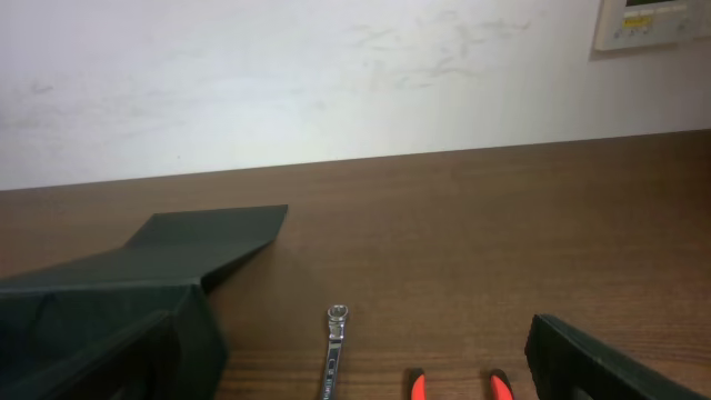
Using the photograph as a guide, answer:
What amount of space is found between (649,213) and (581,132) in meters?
0.248

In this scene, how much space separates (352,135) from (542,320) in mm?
557

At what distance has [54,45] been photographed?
57.0 centimetres

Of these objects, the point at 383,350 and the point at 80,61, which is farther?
the point at 80,61

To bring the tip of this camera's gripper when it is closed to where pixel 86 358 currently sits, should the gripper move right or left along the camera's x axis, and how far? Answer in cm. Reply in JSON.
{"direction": "left", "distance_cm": 5.0}

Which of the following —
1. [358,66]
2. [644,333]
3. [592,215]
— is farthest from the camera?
[358,66]

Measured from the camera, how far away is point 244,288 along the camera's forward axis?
36.6 centimetres

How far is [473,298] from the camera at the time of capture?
32.1 centimetres

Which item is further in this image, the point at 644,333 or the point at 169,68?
the point at 169,68

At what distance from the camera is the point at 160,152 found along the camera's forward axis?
654 mm

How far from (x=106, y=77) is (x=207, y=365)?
21.64 inches

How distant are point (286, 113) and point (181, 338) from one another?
0.442m

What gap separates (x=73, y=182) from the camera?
69.0 cm

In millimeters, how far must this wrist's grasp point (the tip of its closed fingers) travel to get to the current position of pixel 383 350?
209

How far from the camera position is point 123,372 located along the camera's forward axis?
7.4 centimetres

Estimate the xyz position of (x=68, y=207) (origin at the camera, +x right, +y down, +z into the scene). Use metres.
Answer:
(-0.480, 0.014, 0.603)

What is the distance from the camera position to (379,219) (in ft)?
1.524

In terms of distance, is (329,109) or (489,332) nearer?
(489,332)

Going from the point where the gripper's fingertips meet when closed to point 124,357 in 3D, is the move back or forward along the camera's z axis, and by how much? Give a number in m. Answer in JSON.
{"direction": "back", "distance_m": 0.021}

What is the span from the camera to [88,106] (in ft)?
2.021

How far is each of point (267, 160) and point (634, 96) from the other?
62.4cm

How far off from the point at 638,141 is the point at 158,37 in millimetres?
781

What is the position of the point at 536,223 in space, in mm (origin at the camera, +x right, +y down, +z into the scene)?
(210, 29, 410)

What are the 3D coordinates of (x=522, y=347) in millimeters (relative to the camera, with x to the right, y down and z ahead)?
(130, 113, 274)

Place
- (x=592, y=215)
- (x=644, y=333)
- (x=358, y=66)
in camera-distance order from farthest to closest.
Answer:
(x=358, y=66) > (x=592, y=215) > (x=644, y=333)

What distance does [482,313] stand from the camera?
0.305m

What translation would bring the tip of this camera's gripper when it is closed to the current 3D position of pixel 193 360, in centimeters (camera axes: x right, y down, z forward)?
(-11.0, 7.8, 15.5)
